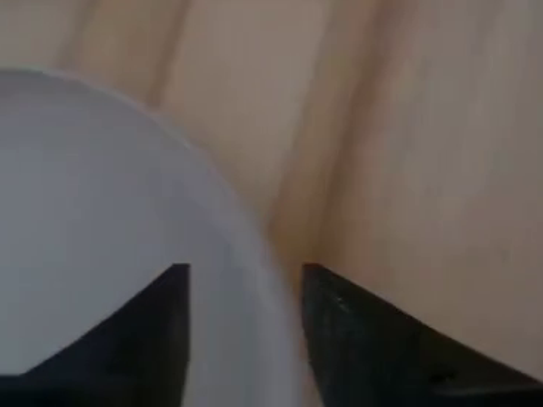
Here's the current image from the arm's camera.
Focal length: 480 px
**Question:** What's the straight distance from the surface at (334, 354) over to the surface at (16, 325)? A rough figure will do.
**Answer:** It comes to 106 mm.

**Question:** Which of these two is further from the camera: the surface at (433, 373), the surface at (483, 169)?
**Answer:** I'd go with the surface at (483, 169).

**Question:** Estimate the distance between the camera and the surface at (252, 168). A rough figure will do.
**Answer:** Approximately 141 mm.

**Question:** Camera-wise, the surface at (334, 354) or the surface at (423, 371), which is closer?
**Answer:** The surface at (423, 371) is closer to the camera.

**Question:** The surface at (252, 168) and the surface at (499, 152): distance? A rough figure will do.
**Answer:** Around 68 mm.

